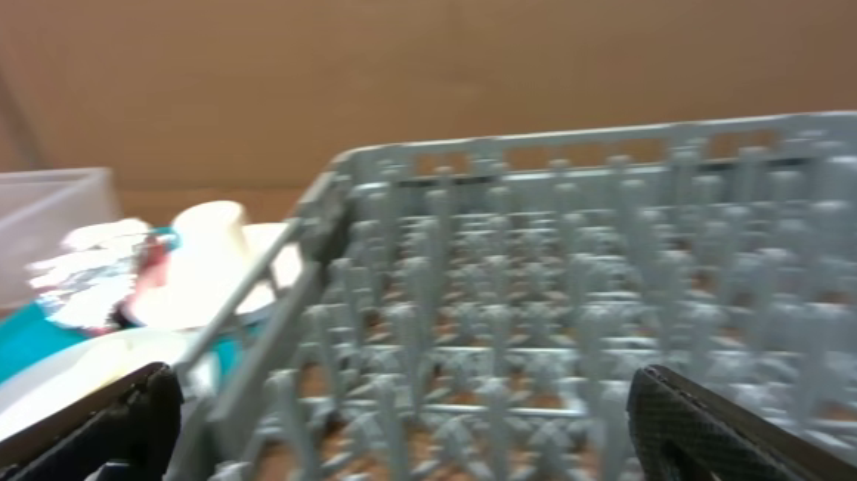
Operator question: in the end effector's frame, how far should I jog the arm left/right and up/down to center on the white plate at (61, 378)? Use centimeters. left 27.5cm; down 20.7cm
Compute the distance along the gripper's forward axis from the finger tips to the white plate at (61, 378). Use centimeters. 21.7cm
